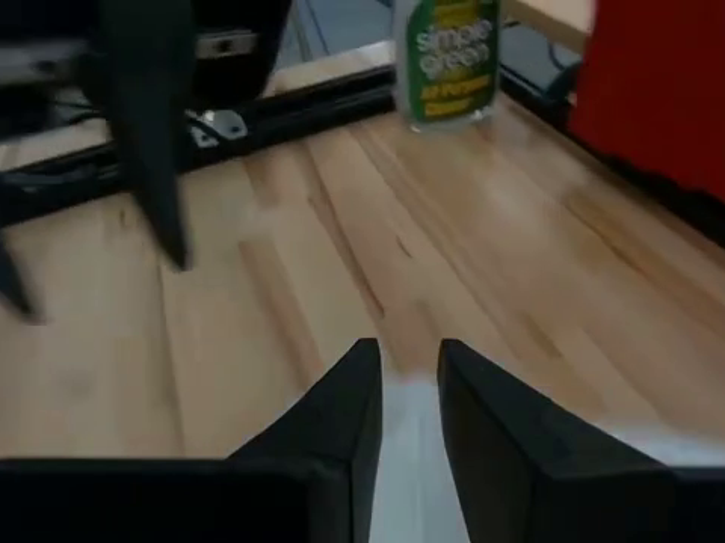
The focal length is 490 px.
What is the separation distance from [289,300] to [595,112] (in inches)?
11.45

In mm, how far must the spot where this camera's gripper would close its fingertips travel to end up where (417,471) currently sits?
176

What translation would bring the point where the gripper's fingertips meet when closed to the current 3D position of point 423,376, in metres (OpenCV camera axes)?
(0.027, 0.045, 0.191)

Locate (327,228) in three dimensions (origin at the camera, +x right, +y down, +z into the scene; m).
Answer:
(-0.029, -0.035, 0.406)

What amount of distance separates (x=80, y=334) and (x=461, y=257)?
0.283m

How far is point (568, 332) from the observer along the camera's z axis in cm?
31.2

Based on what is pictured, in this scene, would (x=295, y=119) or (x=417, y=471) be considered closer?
(x=417, y=471)

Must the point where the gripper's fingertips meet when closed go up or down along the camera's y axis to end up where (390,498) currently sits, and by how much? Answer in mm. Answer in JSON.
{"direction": "down", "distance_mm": 98}

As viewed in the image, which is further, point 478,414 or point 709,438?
point 709,438

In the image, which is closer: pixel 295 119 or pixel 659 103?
pixel 659 103

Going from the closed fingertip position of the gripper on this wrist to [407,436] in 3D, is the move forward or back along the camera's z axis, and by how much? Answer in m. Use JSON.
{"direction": "forward", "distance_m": 0.165}

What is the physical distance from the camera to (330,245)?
39.2 centimetres

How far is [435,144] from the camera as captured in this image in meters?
0.481

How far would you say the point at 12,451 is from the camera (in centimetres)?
29.0

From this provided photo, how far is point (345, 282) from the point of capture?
1.186 feet

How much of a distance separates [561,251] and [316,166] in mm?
237

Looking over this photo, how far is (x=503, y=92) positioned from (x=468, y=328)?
1.073ft

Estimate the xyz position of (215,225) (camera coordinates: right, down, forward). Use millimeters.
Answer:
(-127, -40, 423)

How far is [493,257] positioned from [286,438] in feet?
1.059

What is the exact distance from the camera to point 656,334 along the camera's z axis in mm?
304

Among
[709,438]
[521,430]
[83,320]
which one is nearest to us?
[521,430]

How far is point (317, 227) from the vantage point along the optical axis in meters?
0.409

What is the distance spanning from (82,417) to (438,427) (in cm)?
21.9

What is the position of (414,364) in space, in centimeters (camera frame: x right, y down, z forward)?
(3.2, 5.8, 30.7)

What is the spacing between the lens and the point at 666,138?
1.193ft

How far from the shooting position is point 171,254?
0.452 ft

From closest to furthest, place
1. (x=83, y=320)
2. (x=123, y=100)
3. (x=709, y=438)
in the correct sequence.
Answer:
(x=123, y=100)
(x=709, y=438)
(x=83, y=320)
